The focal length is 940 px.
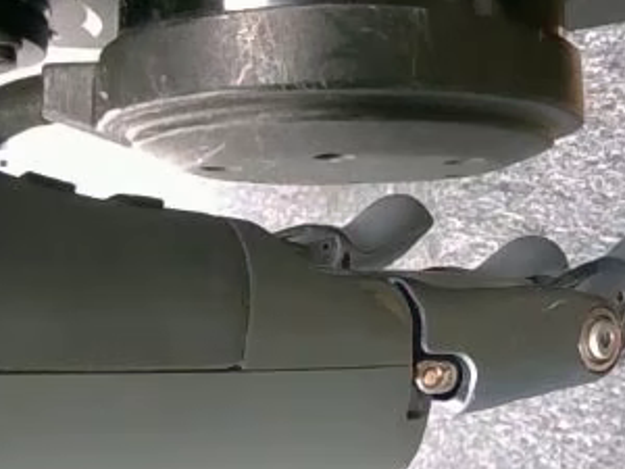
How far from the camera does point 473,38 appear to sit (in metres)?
0.204

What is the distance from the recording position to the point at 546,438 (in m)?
0.956

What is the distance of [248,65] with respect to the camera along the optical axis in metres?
0.204

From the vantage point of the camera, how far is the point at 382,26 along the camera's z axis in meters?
0.199

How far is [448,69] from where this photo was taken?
20.3 centimetres
